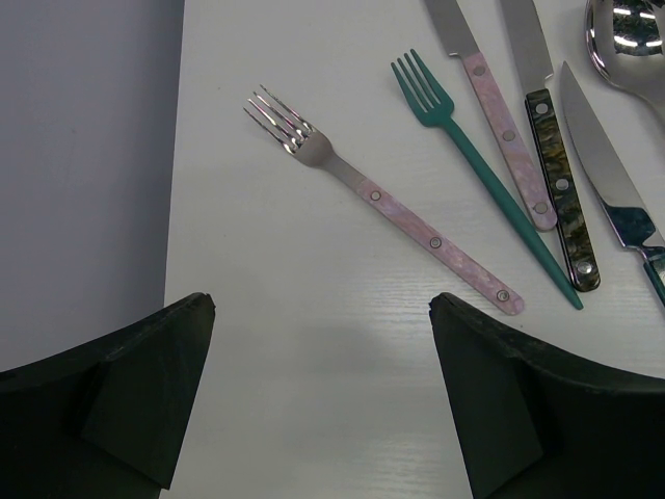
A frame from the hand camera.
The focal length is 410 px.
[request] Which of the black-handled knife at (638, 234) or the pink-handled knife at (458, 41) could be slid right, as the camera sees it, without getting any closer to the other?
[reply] The black-handled knife.
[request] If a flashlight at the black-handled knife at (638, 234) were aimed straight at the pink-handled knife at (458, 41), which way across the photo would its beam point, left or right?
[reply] Left.
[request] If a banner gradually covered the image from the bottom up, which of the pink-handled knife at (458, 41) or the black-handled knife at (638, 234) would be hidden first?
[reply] The black-handled knife.
